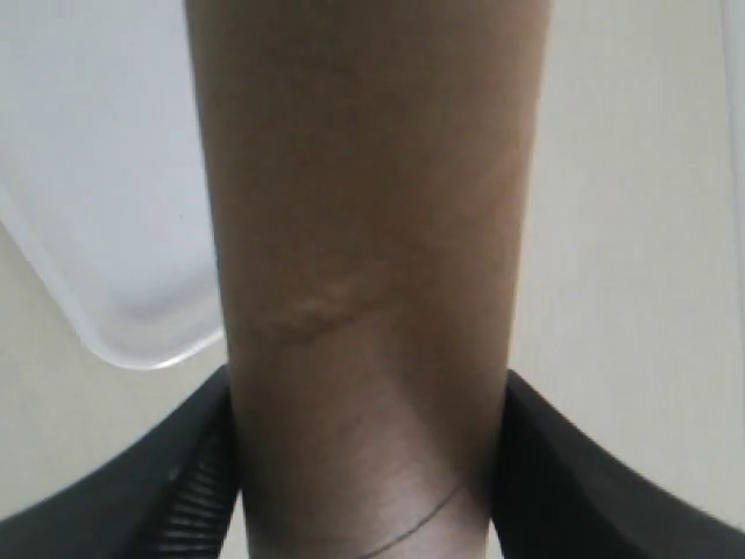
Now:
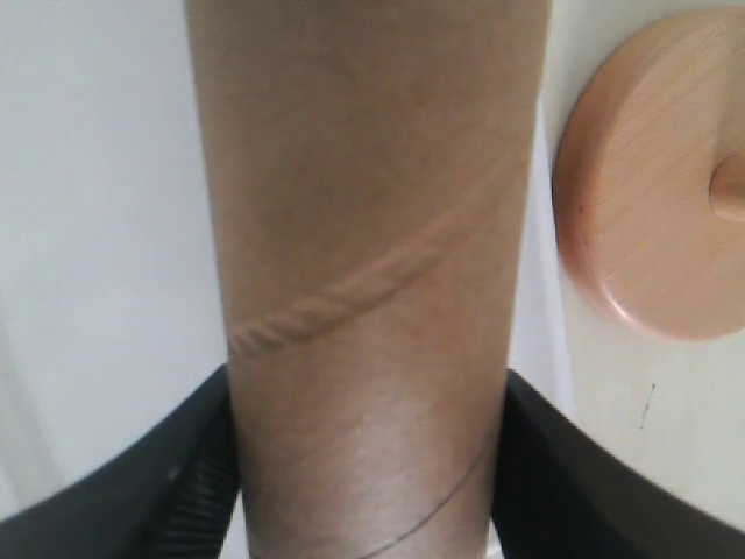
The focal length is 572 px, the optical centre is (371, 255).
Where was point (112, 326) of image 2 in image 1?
[73, 70]
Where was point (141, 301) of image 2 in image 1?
[92, 48]
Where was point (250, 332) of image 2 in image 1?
moved
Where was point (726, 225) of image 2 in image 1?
out of view
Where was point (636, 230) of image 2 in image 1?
out of view
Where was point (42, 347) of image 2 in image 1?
[22, 87]
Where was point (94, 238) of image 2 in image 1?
out of view
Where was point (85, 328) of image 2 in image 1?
[53, 71]
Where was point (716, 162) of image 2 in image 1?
out of view
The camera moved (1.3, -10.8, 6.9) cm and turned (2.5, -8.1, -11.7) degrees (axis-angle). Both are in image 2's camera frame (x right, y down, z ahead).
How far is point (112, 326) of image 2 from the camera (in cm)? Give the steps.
Match in image 1: (73, 70)
Lens distortion: small
Without the rotation = (73, 70) rotated by (-2.5, 8.1, 11.7) degrees = (209, 62)
Parallax in y = 62 − 326 = -264 px
Pixels from centre = 62 − 255 = -193 px
Depth = (focal length × move down − pixels from centre × move ahead) / parallax = (572 × (-10.8) − (-193) × 6.9) / (-264) = (-6177.6 − (-1331.7)) / (-264) = -4845.9 / (-264) = 18.4 cm
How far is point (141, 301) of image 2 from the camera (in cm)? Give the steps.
Match in image 1: (92, 48)
Lens distortion: small
Without the rotation = (92, 48) rotated by (-2.5, 8.1, 11.7) degrees = (230, 45)
Parallax in y = 45 − 301 = -256 px
Pixels from centre = 45 − 255 = -210 px
Depth = (focal length × move down − pixels from centre × move ahead) / parallax = (572 × (-10.8) − (-210) × 6.9) / (-256) = (-6177.6 − (-1449)) / (-256) = -4728.6 / (-256) = 18.5 cm
